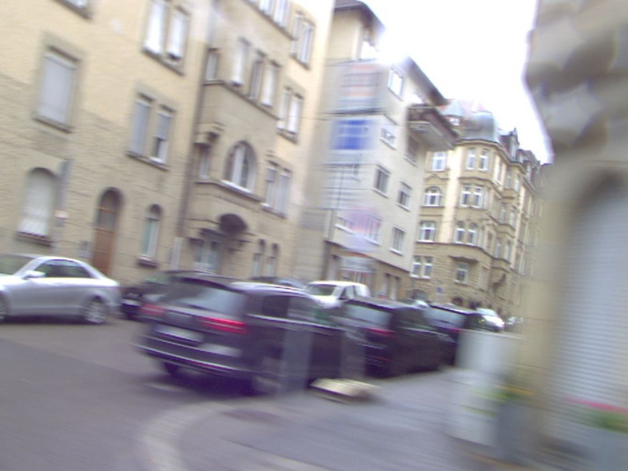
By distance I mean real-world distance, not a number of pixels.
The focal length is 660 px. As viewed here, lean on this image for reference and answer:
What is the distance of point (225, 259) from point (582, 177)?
21.1 m

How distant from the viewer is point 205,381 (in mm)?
9378

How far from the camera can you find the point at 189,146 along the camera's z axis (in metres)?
24.3

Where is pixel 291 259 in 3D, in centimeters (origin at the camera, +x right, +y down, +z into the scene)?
(-115, 111, 3161)

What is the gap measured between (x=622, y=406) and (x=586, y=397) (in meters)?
0.77

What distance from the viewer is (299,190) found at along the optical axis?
31.8 m

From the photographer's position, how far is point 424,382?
1268 centimetres

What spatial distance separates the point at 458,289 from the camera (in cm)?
6078

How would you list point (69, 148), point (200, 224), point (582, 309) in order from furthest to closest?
point (200, 224), point (69, 148), point (582, 309)

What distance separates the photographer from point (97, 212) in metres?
20.5

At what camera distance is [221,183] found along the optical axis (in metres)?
24.8

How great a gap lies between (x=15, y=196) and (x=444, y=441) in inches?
573

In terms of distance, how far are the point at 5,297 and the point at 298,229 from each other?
78.1 ft

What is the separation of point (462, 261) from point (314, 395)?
2105 inches

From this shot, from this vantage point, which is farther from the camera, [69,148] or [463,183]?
[463,183]

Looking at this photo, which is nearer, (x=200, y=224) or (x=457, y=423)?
(x=457, y=423)

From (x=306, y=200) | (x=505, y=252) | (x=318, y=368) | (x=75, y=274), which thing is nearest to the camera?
(x=318, y=368)

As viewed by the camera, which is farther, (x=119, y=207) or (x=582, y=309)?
(x=119, y=207)

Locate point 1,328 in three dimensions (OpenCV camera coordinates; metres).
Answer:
(-6.06, 1.71, 12.08)

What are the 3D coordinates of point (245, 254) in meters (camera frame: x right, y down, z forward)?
(-2.96, 0.80, 28.17)

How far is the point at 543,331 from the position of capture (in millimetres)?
6863

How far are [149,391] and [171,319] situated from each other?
3.04 feet

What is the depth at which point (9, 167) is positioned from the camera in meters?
17.5
